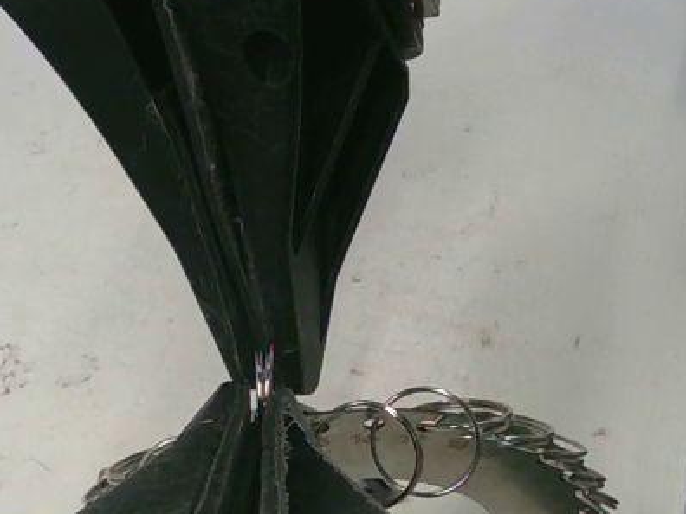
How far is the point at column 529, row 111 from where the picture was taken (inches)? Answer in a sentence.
The z-distance from the camera to the point at column 529, row 111 is 19.5 in.
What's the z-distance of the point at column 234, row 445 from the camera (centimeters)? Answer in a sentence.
The distance between the lens and the point at column 234, row 445 is 10.6 cm.
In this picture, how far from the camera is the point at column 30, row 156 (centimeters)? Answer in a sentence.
In camera coordinates, the point at column 30, row 156 has a depth of 55.4 cm.
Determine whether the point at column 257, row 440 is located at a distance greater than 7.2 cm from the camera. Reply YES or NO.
YES
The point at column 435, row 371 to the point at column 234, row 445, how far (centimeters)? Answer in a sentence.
The segment joining the point at column 435, row 371 and the point at column 234, row 445 has a length of 27.3 cm.
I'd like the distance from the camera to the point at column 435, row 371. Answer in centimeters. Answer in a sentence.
From the lens, the point at column 435, row 371 is about 37.1 cm away.
